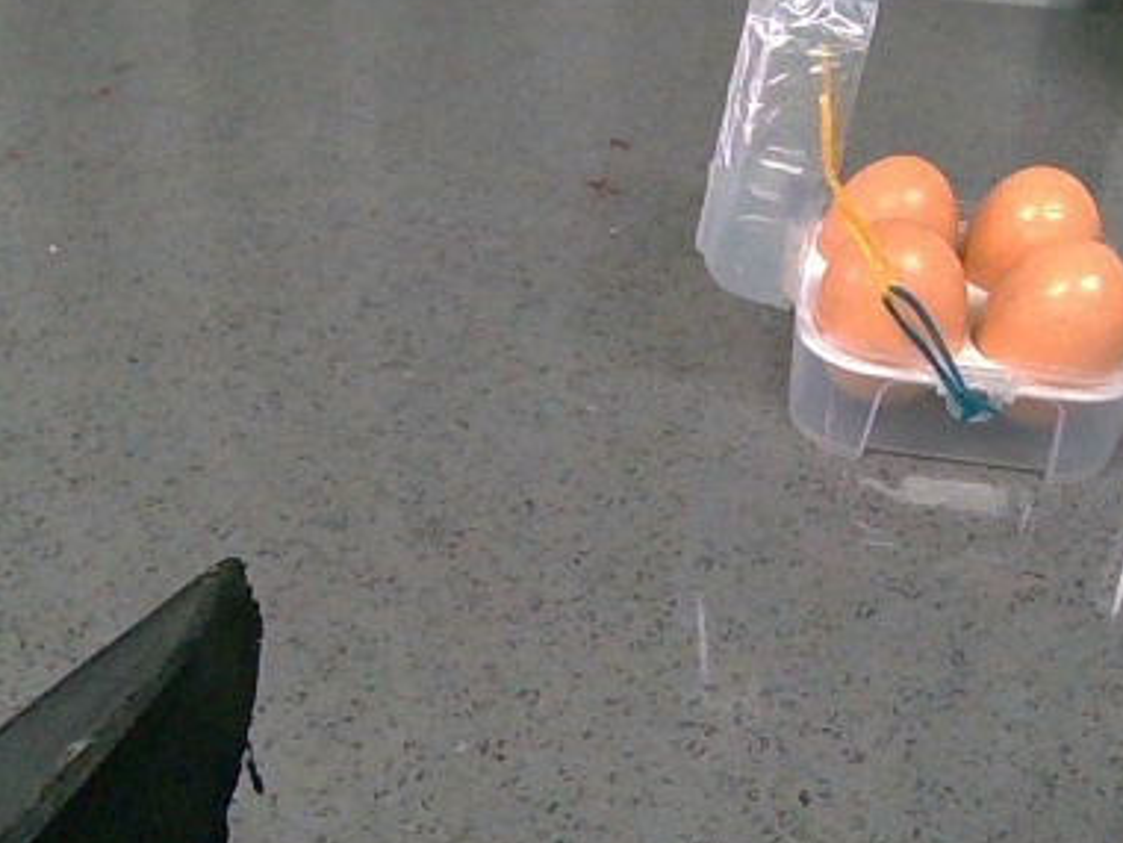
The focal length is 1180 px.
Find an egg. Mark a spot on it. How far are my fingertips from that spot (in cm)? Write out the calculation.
Where the fingertips would meet: at (734, 605), depth ~ 10.2 cm
Egg: at (1062, 310), depth ~ 31.3 cm
Ahead = object depth - fingertip depth = 31.3 - 10.2 = 21.1 cm
Right of the fingertips ~ 10.6 cm
Down from the fingertips ~ -3.4 cm
Distance = sqrt(ahead**2 + right**2 + down**2) = sqrt(21.1**2 + 10.6**2 + (-3.4)**2) = 23.9 cm
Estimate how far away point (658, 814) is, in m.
0.236
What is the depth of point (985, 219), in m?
0.357
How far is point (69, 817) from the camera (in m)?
0.071
